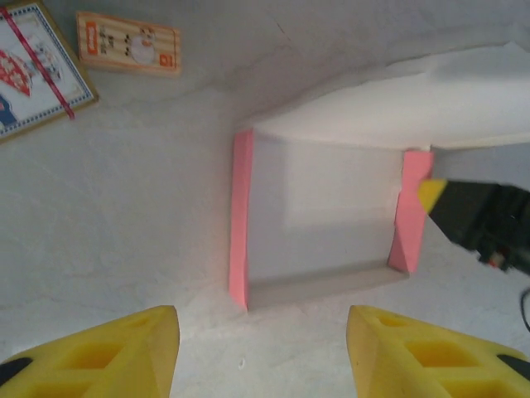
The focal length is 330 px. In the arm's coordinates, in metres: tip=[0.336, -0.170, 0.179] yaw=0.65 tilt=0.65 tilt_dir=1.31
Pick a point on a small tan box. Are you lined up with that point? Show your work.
Small tan box: pixel (118, 45)
Spot straight below the gripper: (145, 236)
Offset right in the image ≈ -0.017 m
Offset up in the image ≈ 0.122 m
Image right, in the arm's axes = (cos(yaw), sin(yaw)) = (cos(0.65), sin(0.65)) = (0.796, 0.605)
Image up, in the arm's axes = (-sin(yaw), cos(yaw)) = (-0.605, 0.796)
Move = offset right * image right + offset up * image up = -0.017 * (0.796, 0.605) + 0.122 * (-0.605, 0.796) = (-0.087, 0.087) m
Goal = tip + move = (0.336, -0.170) + (-0.087, 0.087) = (0.249, -0.083) m
Distance to move = sqrt((-0.087)^2 + 0.087^2) = 0.123 m
Lined up (within 0.02 m)? 0.123 >= 0.02, so no
